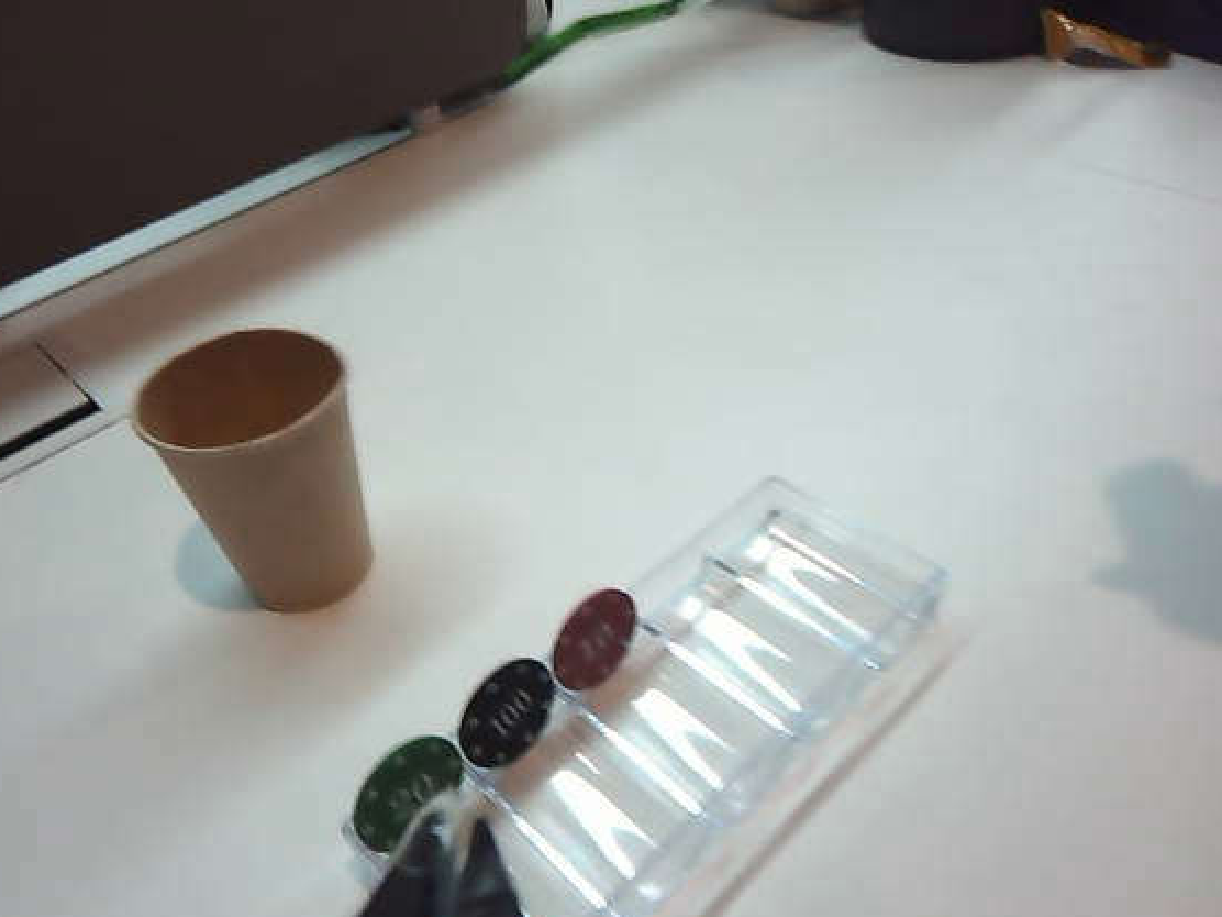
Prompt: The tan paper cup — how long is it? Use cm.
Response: 10.9 cm.

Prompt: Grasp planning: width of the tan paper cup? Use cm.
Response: 6.6 cm.

